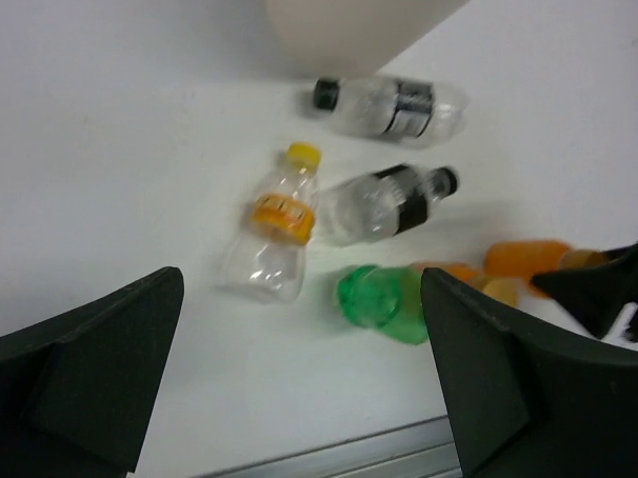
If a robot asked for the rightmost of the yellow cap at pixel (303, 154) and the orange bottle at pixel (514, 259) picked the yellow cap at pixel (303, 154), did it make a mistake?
yes
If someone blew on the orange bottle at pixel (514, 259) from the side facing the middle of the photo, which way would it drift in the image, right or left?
right
